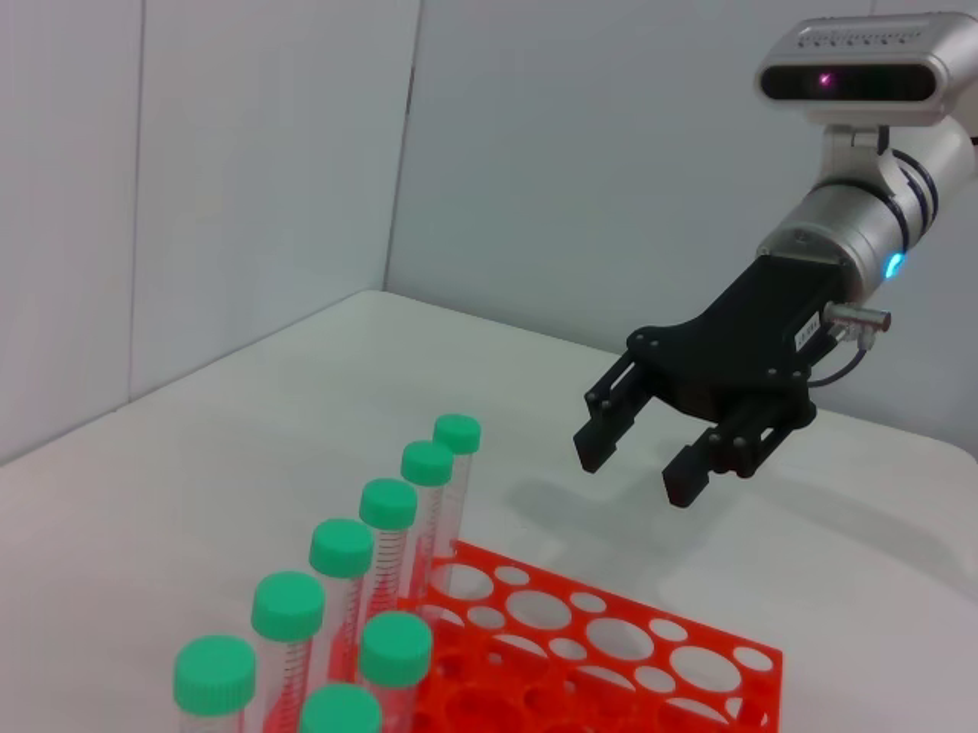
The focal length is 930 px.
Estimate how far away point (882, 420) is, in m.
0.86
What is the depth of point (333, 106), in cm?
78.8
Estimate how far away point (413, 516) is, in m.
0.35
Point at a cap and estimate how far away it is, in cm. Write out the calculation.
Location: (216, 665)
Endpoints: (174, 676), (254, 676)
Apparent size = 254 - 174 = 80 px
Physical size ≈ 2.0 cm
Distance = focal length × physical size / apparent size = 930 × 2.0 / 80 = 23.2 cm
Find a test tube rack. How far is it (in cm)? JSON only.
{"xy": [544, 634], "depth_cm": 38.9}
